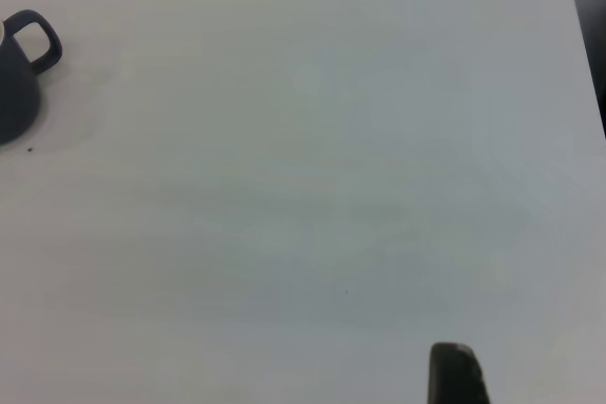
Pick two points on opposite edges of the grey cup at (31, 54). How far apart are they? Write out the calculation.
Real size ≈ 9.6 cm
Edge pixels: (31, 10), (31, 126)
Size in pixels = 126 − 10 = 116 px
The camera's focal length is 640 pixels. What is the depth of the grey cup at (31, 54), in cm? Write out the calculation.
Distance from the camera = focal length × real size ÷ size in pixels = 640 × 9.6 ÷ 116 = 53.0 cm
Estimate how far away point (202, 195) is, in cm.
53.7
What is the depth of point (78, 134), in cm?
56.0
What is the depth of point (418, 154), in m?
0.573
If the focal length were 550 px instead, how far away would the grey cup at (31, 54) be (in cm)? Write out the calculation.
Distance from the camera = focal length × real size ÷ size in pixels = 550 × 9.6 ÷ 116 = 45.5 cm
